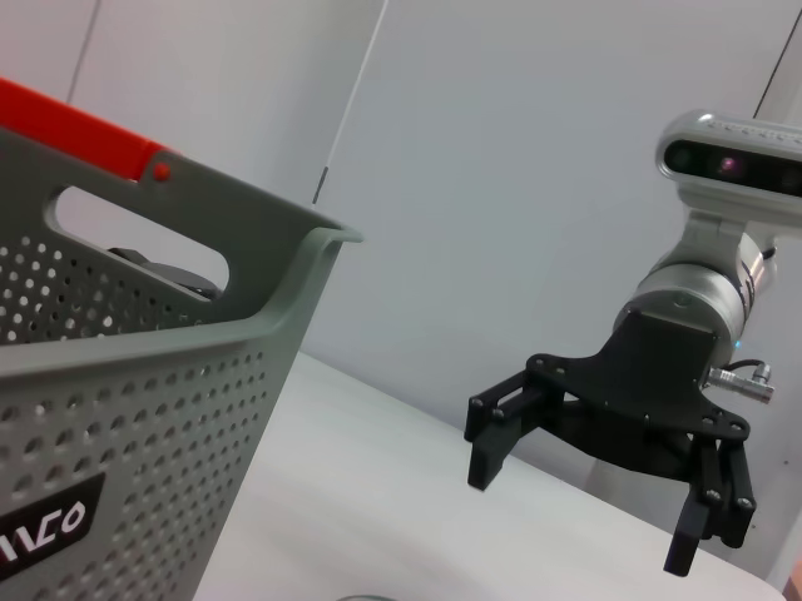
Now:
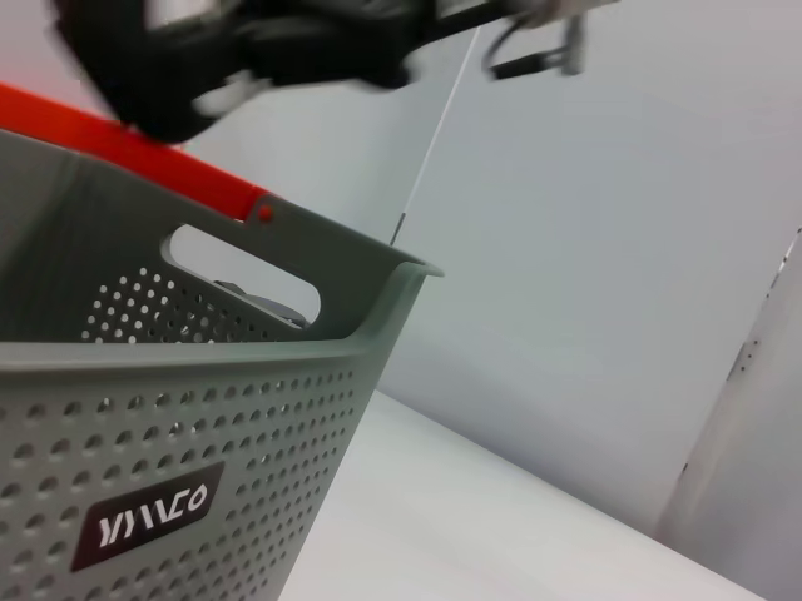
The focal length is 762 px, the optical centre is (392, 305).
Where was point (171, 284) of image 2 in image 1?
[58, 255]
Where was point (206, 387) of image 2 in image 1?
[75, 392]
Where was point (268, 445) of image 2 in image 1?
[161, 445]
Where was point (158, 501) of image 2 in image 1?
[20, 529]
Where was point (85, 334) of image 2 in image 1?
out of view
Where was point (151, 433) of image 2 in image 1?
[3, 454]
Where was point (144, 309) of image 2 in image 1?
[29, 284]
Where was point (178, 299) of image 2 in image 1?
[67, 272]
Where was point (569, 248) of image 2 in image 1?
[497, 201]
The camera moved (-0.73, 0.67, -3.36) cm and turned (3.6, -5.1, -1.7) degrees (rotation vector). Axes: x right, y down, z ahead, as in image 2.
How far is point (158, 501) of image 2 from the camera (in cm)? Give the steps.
In image 1: (20, 529)
Lens distortion: small
With the camera's turn undone = (20, 529) rotated by (-3.6, 5.1, 1.7) degrees = (87, 562)
Parallax in x = 87 - 158 = -71 px
Pixels from centre = 87 - 392 = -305 px
Depth = (focal length * move right - pixels from centre * move ahead) / parallax = (762 * (-0.73) - (-305) * (-3.36)) / (-71) = (-556.26 - 1024.8) / (-71) = -1581.06 / (-71) = 22.3 cm
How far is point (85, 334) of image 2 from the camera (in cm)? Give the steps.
In image 1: out of view, so can't triangulate
Depth by eye ~ 46.4 cm
